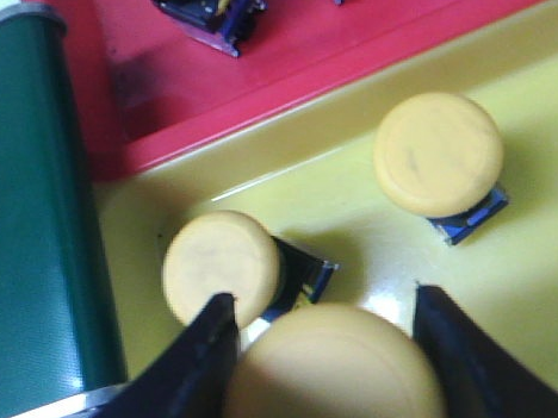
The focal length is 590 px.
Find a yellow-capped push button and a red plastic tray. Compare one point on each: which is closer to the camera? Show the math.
Yellow-capped push button: at (334, 392), depth: about 9.0 cm
Red plastic tray: at (160, 94), depth: about 29.0 cm
Compare the depths: 9.0 < 29.0
Closer: yellow-capped push button
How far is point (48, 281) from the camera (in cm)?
20.5
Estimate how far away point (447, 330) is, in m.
0.09
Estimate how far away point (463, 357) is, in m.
0.09
